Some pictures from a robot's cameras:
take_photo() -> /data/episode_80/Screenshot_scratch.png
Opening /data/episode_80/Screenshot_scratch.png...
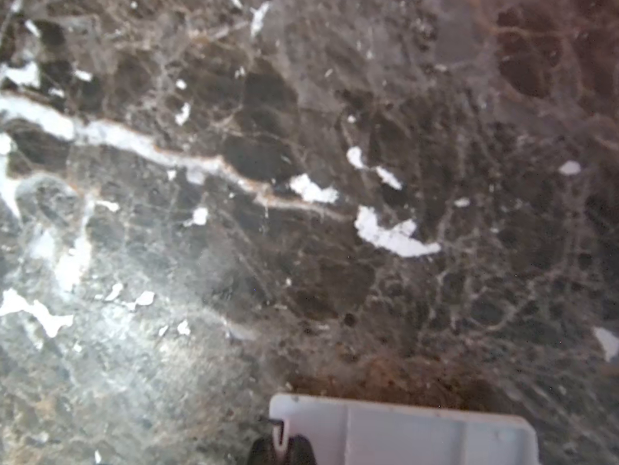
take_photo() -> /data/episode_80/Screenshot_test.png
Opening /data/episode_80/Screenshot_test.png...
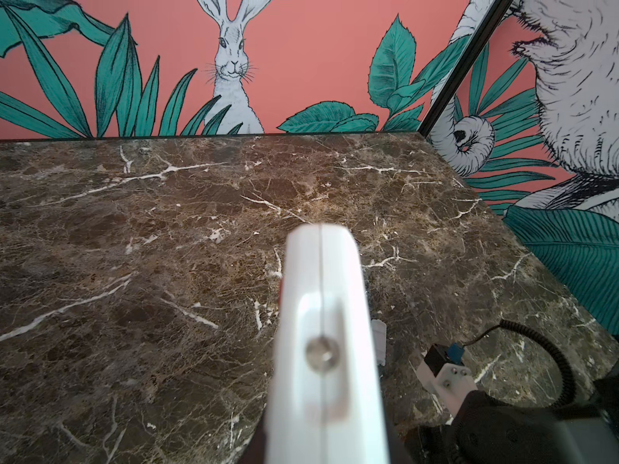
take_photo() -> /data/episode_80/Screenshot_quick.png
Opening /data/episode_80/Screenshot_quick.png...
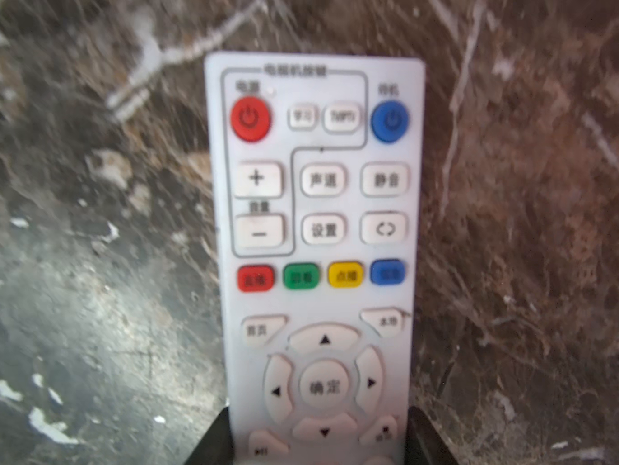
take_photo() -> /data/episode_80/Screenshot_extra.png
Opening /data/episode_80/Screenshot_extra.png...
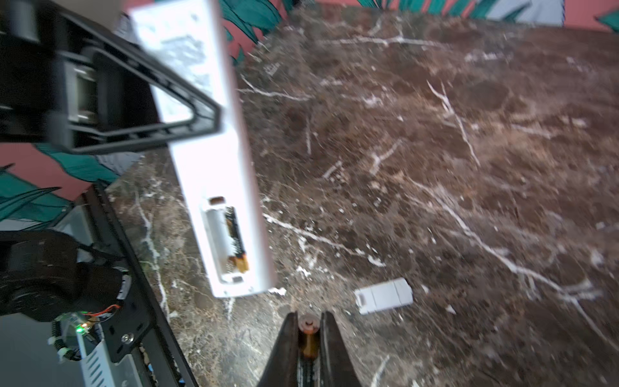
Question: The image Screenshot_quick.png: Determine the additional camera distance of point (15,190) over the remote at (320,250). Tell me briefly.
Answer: Approximately 2.0 inches.

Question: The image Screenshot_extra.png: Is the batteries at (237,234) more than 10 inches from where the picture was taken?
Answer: No

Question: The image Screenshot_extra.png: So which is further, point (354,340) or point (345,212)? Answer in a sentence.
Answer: The farther one is point (345,212).

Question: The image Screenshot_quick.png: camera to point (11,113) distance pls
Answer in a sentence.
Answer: That's 4.7 inches.

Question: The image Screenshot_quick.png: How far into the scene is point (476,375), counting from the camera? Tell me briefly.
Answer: 5.2 inches or so.

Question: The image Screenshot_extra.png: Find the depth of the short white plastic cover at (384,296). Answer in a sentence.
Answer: It's about 9.8 inches away.

